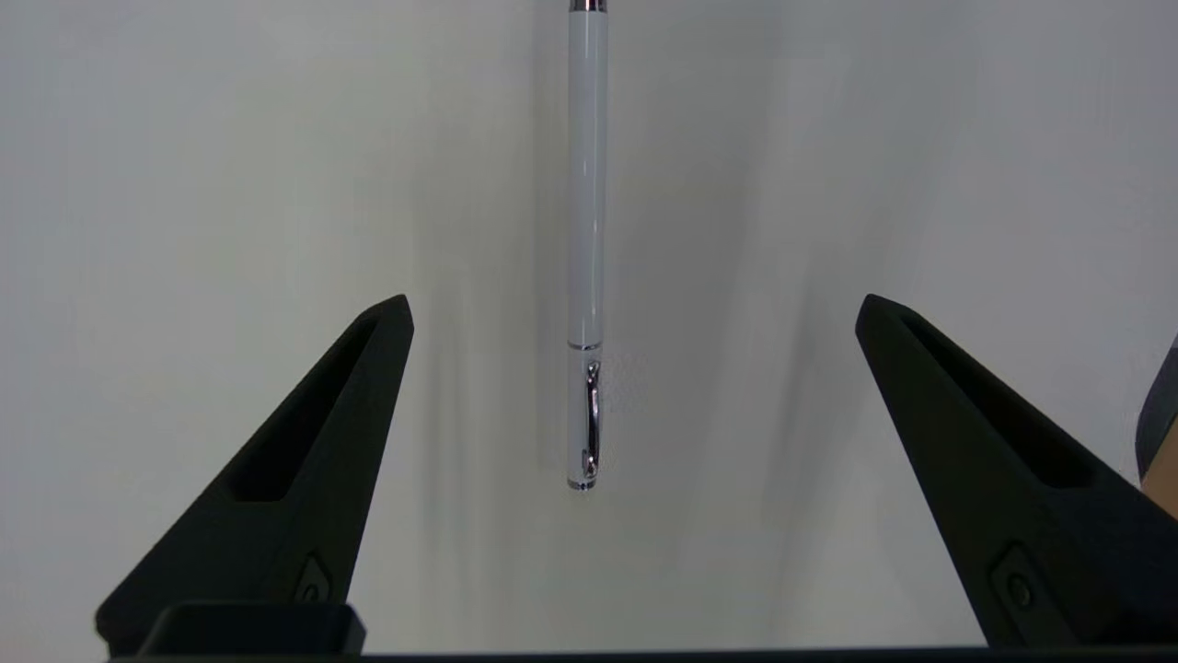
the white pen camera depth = 171 millimetres.
